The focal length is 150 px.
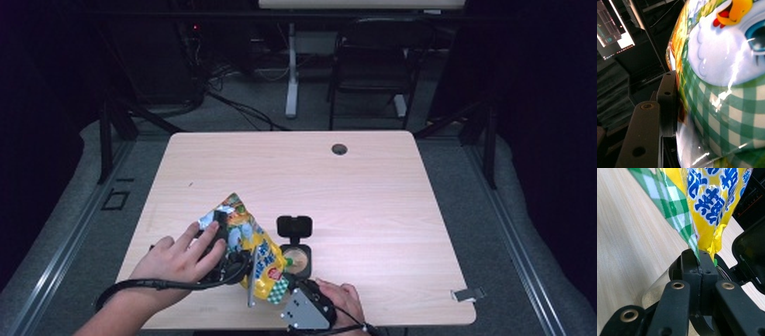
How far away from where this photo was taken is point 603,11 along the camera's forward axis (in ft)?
4.86

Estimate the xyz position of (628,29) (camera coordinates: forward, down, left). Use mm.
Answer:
(1563, -557, 533)

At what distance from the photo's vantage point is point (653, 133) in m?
0.06

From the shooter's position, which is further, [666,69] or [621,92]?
[621,92]

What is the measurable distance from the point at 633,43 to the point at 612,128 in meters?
1.54

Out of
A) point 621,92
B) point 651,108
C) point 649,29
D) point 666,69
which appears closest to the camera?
point 651,108

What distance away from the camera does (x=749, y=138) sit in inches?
2.32

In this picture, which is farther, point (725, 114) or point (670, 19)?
point (670, 19)

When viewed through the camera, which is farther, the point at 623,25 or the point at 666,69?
the point at 623,25

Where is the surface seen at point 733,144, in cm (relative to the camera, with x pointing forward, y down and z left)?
(6.4, 2.6, -2.3)

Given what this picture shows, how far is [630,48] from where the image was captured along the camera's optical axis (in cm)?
163.3

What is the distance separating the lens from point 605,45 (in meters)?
1.58

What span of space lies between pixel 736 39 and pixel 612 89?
7.813ft

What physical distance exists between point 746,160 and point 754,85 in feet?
0.10

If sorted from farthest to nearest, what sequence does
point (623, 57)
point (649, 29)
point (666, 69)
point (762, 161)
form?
1. point (623, 57)
2. point (666, 69)
3. point (649, 29)
4. point (762, 161)

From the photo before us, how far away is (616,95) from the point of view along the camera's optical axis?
226.8 cm

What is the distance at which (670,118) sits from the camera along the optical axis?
93 mm

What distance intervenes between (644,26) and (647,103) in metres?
1.11

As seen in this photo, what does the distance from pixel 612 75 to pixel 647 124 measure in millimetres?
2278

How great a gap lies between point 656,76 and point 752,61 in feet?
6.79

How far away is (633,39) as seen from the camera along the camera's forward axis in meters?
1.60

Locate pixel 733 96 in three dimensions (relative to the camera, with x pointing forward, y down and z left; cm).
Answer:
(6.4, 0.6, -2.3)

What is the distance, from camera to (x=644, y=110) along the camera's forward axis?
0.251 ft
